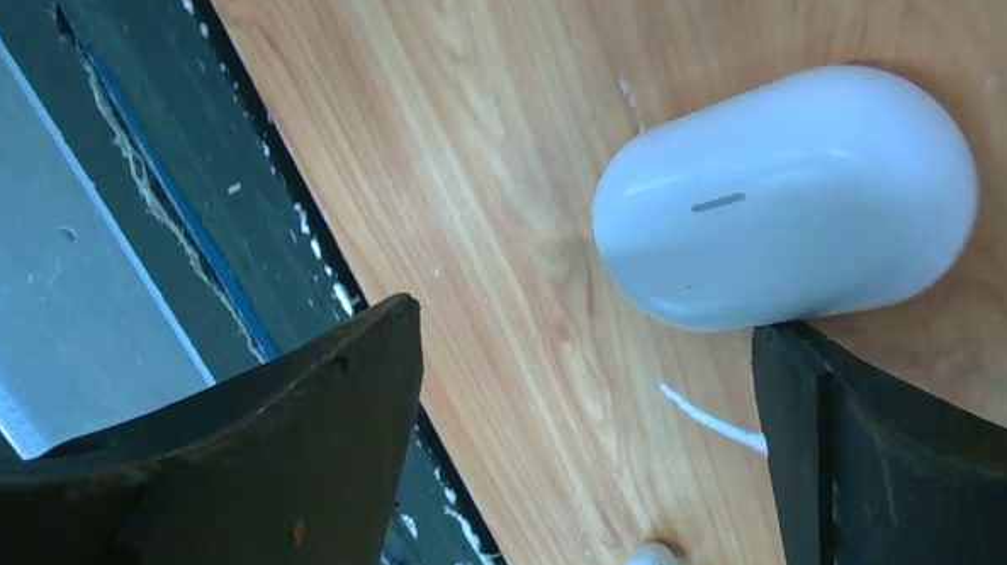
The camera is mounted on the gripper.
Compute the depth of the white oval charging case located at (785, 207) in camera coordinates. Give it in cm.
11.0 centimeters
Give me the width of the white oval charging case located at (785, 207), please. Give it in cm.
3.9 centimeters
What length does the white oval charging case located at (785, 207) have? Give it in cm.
6.3 centimeters
